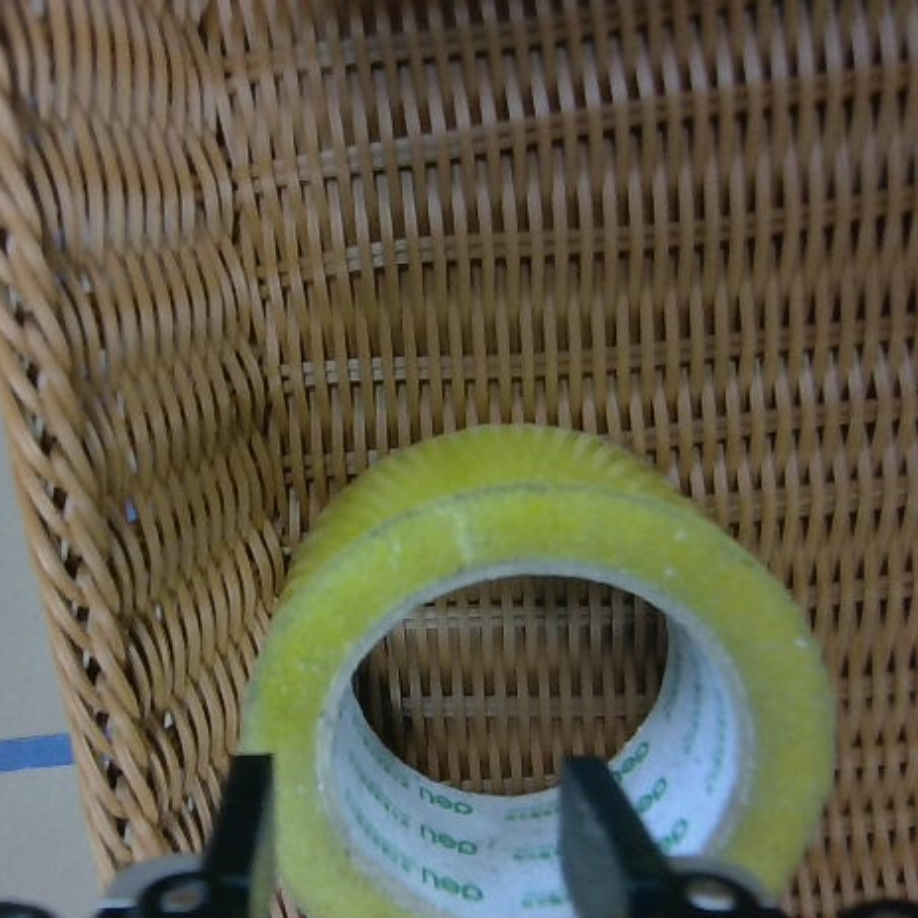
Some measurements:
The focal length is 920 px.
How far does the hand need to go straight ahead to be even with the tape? 0.05m.
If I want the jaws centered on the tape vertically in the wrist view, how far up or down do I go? Down by 0.04m.
